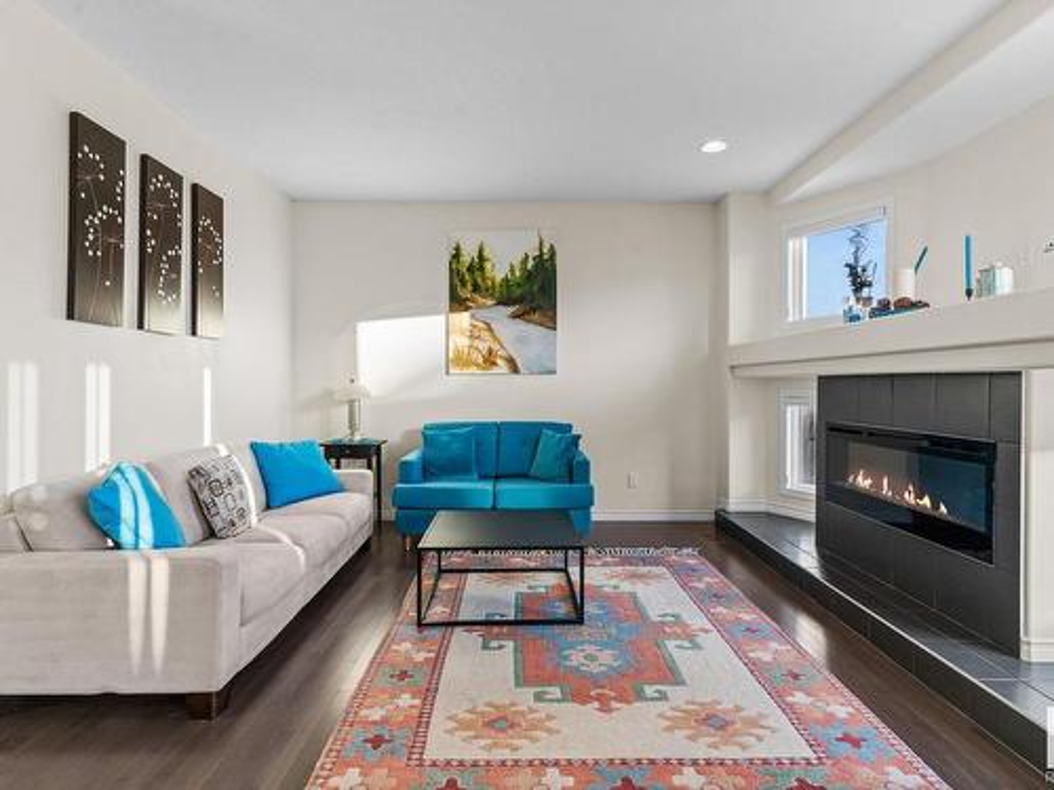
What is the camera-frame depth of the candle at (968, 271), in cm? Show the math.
Edge pixels: (967, 234), (969, 300)
Actual span across the line of sight ≈ 34.4 cm
Span in the image = √((969 - 967)² + (300 - 234)²) = 66 px
Focal length ≈ 670 px
Distance from the camera = focal length × actual span / span in the image = 670 × 34.4 / 66 = 349.2 cm
